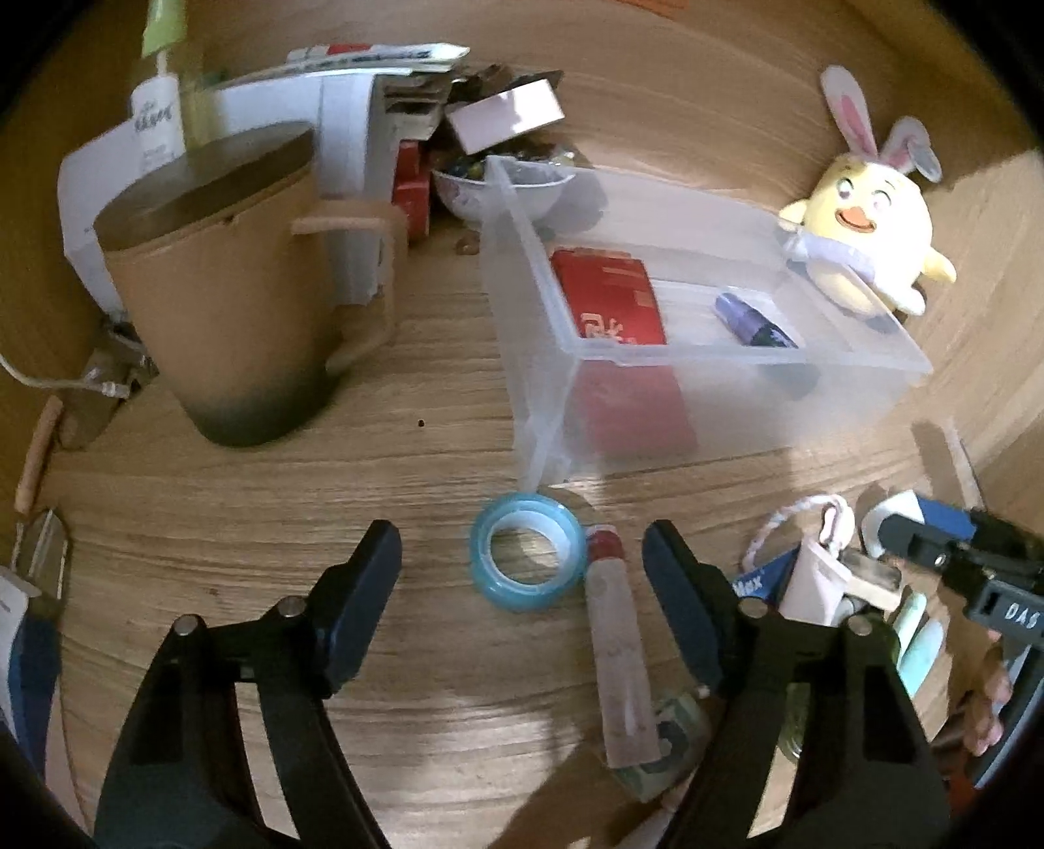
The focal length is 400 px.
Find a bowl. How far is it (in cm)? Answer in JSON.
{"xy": [538, 184], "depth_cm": 19.9}
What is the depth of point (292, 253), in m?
0.106
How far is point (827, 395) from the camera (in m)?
0.144
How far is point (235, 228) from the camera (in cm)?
8.1
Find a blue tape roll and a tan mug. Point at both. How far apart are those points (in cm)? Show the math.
Blue tape roll: at (520, 511), depth ≈ 13.4 cm
Tan mug: at (215, 251), depth ≈ 8.1 cm
Offset across the image ≈ 11.6 cm
Depth offset = 13.4 − 8.1 = 5.3 cm
Straight-line distance = √(offset across the image² + depth offset²) = √(11.6² + 5.3²) = 12.8 cm
